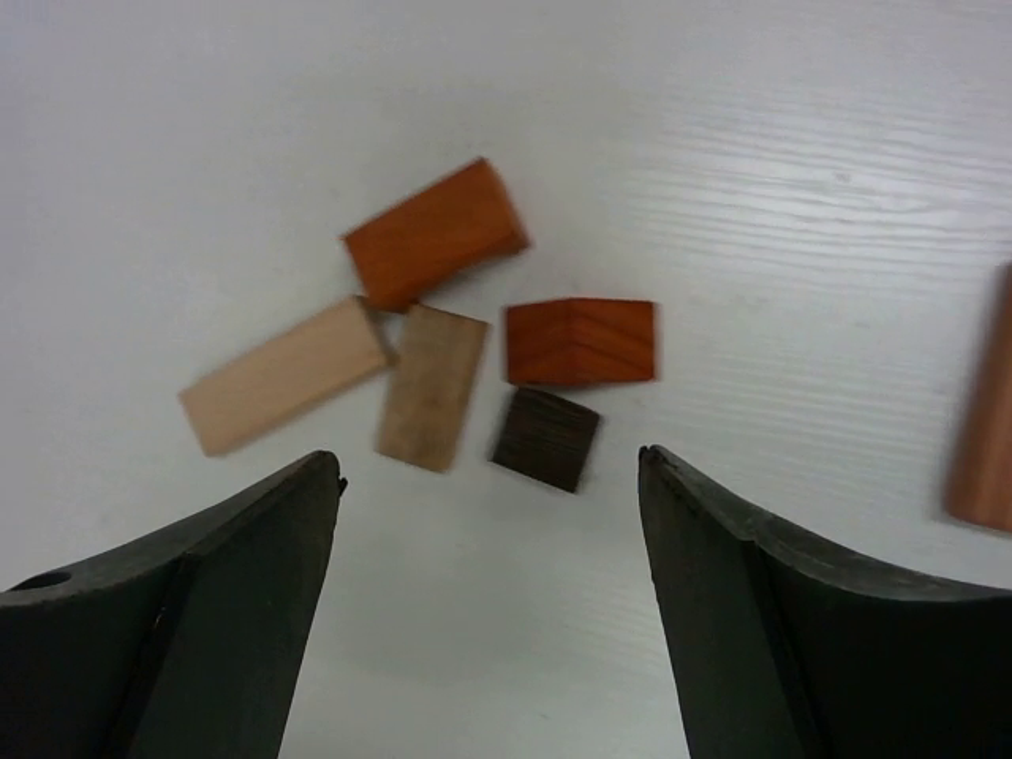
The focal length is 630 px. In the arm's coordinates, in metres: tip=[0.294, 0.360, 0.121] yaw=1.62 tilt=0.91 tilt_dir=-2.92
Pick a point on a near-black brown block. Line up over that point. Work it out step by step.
Near-black brown block: pixel (546, 441)
Spot straight below the gripper: (542, 441)
Offset right in the image ≈ 0.002 m
Offset up in the image ≈ -0.001 m
Image right, in the arm's axes = (cos(yaw), sin(yaw)) = (cos(1.62), sin(1.62)) = (-0.049, 0.999)
Image up, in the arm's axes = (-sin(yaw), cos(yaw)) = (-0.999, -0.049)
Move = offset right × image right + offset up × image up = 0.002 × (-0.049, 0.999) + (-0.001) × (-0.999, -0.049) = (0.001, 0.002) m
Goal = tip + move = (0.294, 0.360) + (0.001, 0.002) = (0.295, 0.362) m
Length of the move = √(0.001² + 0.002²) = 0.002 m
Already lined up (within 0.02 m)? 0.002 < 0.02, so yes
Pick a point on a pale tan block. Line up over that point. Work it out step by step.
Pale tan block: pixel (286, 378)
Spot straight below the gripper: (542, 441)
Offset right in the image ≈ -0.101 m
Offset up in the image ≈ 0.024 m
Image right, in the arm's axes = (cos(yaw), sin(yaw)) = (cos(1.62), sin(1.62)) = (-0.049, 0.999)
Image up, in the arm's axes = (-sin(yaw), cos(yaw)) = (-0.999, -0.049)
Move = offset right × image right + offset up × image up = -0.101 × (-0.049, 0.999) + 0.024 × (-0.999, -0.049) = (-0.019, -0.102) m
Goal = tip + move = (0.294, 0.360) + (-0.019, -0.102) = (0.275, 0.258) m
Length of the move = √((-0.019)² + (-0.102)²) = 0.104 m
Already lined up (within 0.02 m)? 0.104 ≥ 0.02, so no
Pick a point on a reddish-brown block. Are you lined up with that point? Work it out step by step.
Reddish-brown block: pixel (581, 342)
Spot straight below the gripper: (542, 441)
Offset right in the image ≈ 0.016 m
Offset up in the image ≈ 0.033 m
Image right, in the arm's axes = (cos(yaw), sin(yaw)) = (cos(1.62), sin(1.62)) = (-0.049, 0.999)
Image up, in the arm's axes = (-sin(yaw), cos(yaw)) = (-0.999, -0.049)
Move = offset right × image right + offset up × image up = 0.016 × (-0.049, 0.999) + 0.033 × (-0.999, -0.049) = (-0.034, 0.014) m
Goal = tip + move = (0.294, 0.360) + (-0.034, 0.014) = (0.260, 0.374) m
Length of the move = √((-0.034)² + 0.014²) = 0.037 m
Lined up (within 0.02 m)? 0.037 ≥ 0.02, so no
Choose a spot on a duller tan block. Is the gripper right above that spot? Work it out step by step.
Duller tan block: pixel (430, 388)
Spot straight below the gripper: (542, 441)
Offset right in the image ≈ -0.042 m
Offset up in the image ≈ 0.019 m
Image right, in the arm's axes = (cos(yaw), sin(yaw)) = (cos(1.62), sin(1.62)) = (-0.049, 0.999)
Image up, in the arm's axes = (-sin(yaw), cos(yaw)) = (-0.999, -0.049)
Move = offset right × image right + offset up × image up = -0.042 × (-0.049, 0.999) + 0.019 × (-0.999, -0.049) = (-0.017, -0.043) m
Goal = tip + move = (0.294, 0.360) + (-0.017, -0.043) = (0.277, 0.317) m
Length of the move = √((-0.017)² + (-0.043)²) = 0.046 m
Lined up (within 0.02 m)? 0.046 ≥ 0.02, so no
